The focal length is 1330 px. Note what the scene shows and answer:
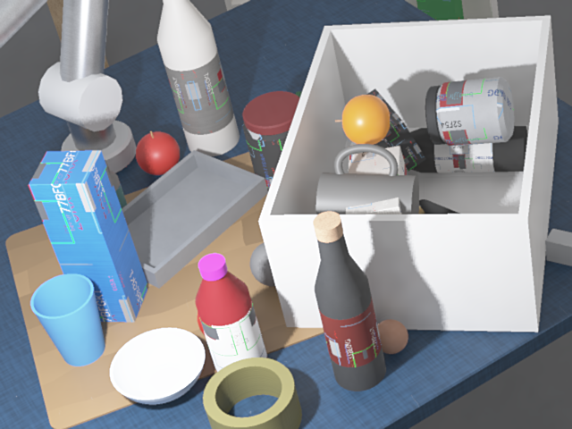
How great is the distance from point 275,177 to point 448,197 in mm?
284

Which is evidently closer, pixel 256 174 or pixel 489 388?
pixel 256 174

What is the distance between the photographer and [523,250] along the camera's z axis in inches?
56.83

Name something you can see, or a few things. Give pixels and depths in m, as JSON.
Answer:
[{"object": "ball", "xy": [392, 336], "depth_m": 1.514}]

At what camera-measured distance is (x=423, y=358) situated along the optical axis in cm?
152.5

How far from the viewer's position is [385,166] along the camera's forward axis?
5.275 ft

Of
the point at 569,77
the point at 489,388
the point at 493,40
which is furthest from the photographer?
the point at 569,77

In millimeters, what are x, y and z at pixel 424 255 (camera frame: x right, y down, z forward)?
(155, 45, 1478)

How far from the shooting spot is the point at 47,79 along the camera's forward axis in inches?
73.53

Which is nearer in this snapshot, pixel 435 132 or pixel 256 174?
pixel 435 132

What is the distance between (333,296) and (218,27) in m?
0.870

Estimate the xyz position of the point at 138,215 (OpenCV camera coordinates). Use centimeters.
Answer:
(-20.2, 0.2, 182.1)

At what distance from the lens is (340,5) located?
2155 mm

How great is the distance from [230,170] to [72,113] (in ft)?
0.765

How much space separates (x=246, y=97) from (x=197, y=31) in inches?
9.21

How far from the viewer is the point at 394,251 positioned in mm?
1484

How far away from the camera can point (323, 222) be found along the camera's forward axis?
4.533ft

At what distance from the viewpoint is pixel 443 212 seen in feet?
5.558
